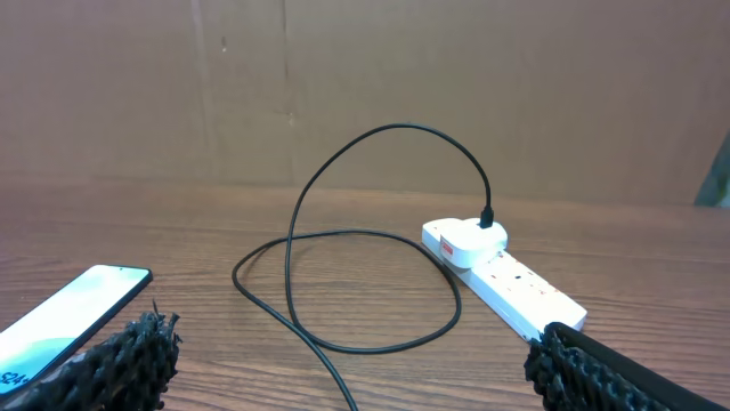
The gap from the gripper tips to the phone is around 0.366 metres.
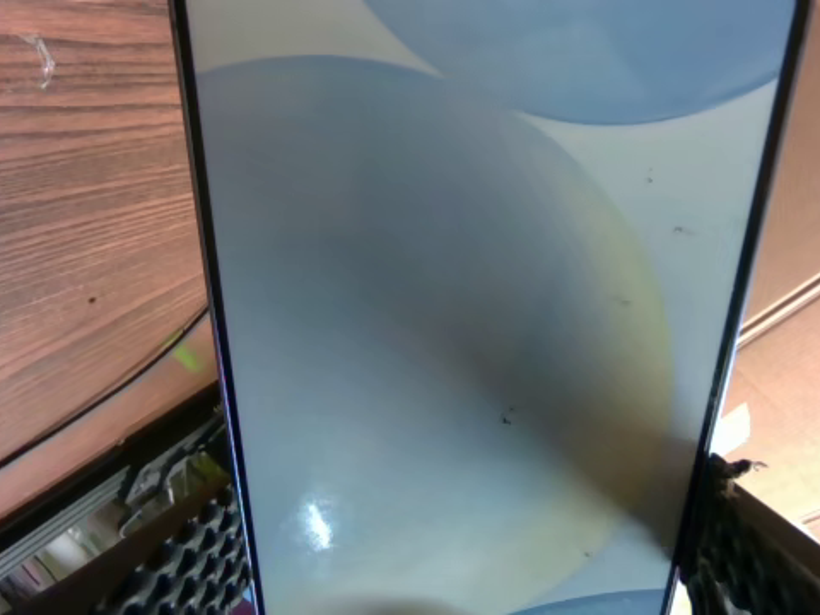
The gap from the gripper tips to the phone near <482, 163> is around 0.058 metres.
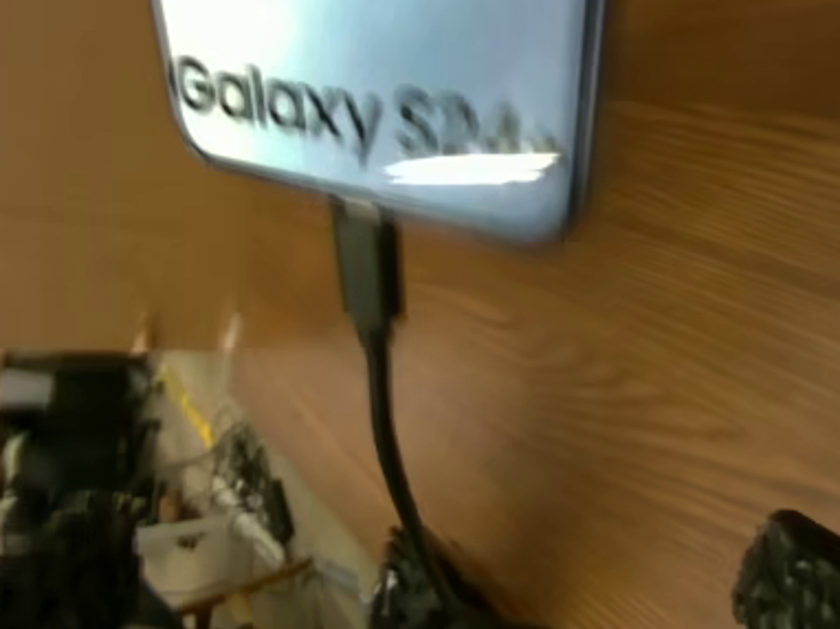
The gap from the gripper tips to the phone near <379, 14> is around 0.072 metres.
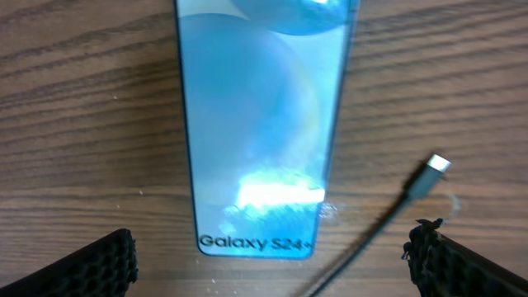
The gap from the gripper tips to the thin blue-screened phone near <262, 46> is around 0.081 metres.
